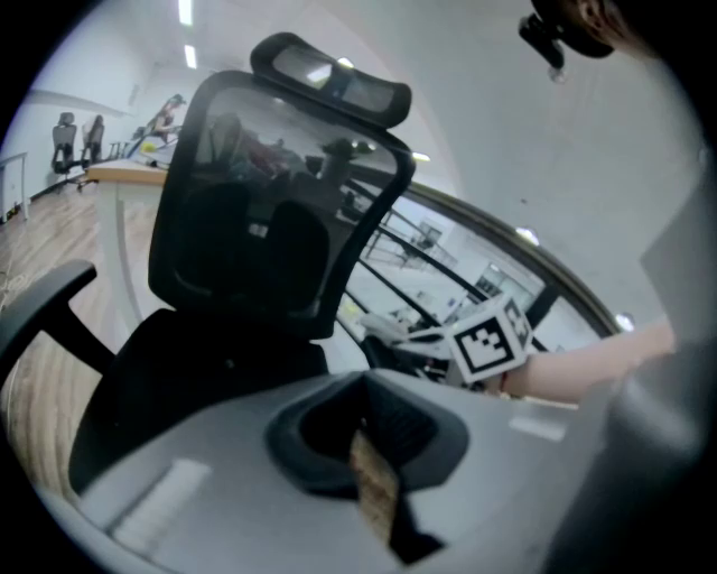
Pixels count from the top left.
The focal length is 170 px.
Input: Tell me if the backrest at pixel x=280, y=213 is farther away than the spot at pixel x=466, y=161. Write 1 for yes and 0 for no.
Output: 0
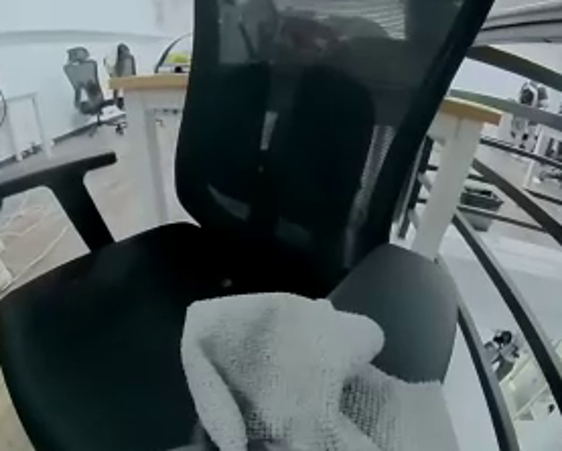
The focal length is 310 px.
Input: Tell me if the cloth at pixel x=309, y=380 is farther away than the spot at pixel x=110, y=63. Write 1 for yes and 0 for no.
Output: 0
